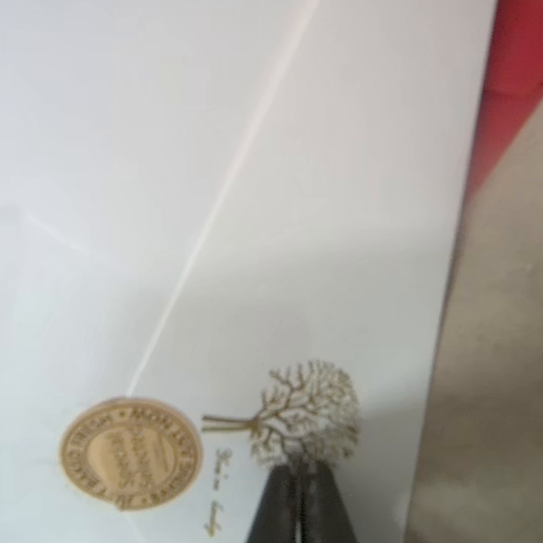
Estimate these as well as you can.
[request] if the fingers only open to 1 centimetre, is the round gold seal narrow enough for them?
(a) Yes
(b) No
[reply] b
[request] Using the round gold seal as the origin, is the white envelope up or down along the image's vertical axis?
(a) up
(b) down
[reply] a
